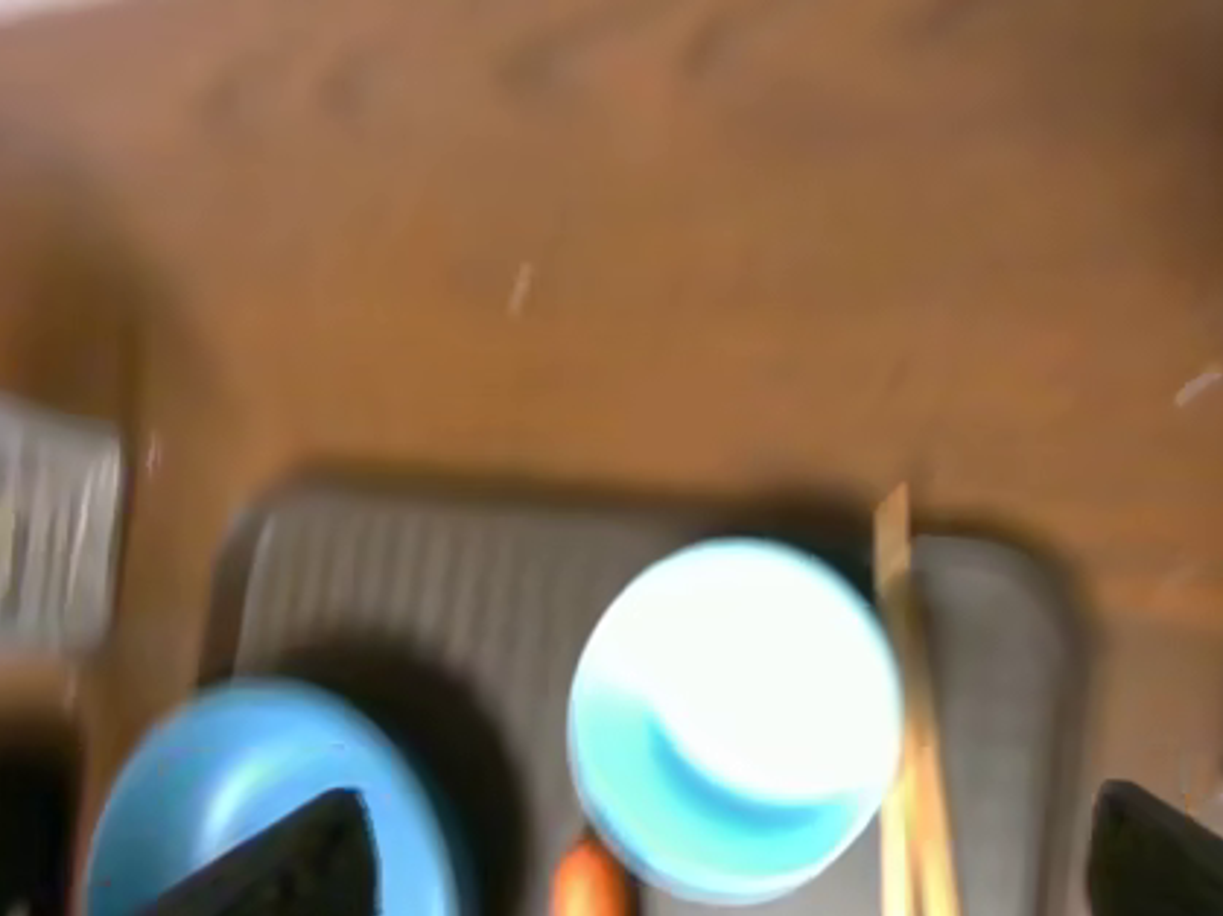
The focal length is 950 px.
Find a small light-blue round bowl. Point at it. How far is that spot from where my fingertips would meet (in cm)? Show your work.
Where the fingertips would meet: at (707, 868), depth: about 9.5 cm
Small light-blue round bowl: at (734, 689), depth: about 36.7 cm
Forward = object depth - fingertip depth = 36.7 - 9.5 = 27.2 cm
Right of the fingertips: about 1.0 cm
Down from the fingertips: about 3.0 cm
Distance = sqrt(forward^2 + right^2 + down^2) = sqrt(27.2^2 + 1.0^2 + 3.0^2) = 27.4 cm
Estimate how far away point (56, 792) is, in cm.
50.2
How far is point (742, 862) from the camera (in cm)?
34.6
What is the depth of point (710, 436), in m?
0.406
